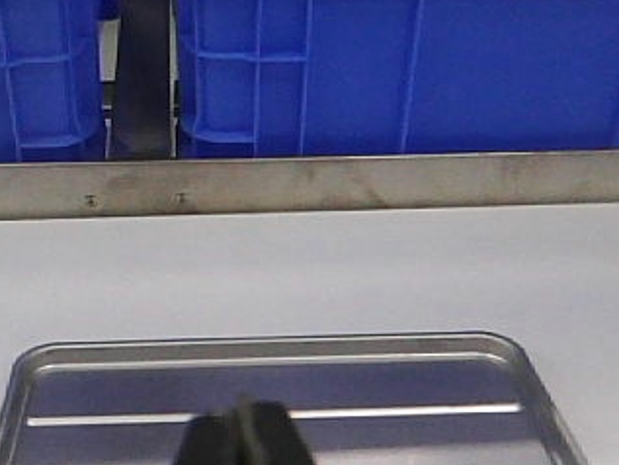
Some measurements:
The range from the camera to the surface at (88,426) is forty-one centimetres.
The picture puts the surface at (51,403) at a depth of forty-two centimetres.
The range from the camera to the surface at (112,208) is sixty centimetres.
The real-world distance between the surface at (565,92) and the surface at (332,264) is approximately eighteen centimetres.
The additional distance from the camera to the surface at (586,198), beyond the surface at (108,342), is eighteen centimetres.
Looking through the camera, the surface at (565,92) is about sixty centimetres away.
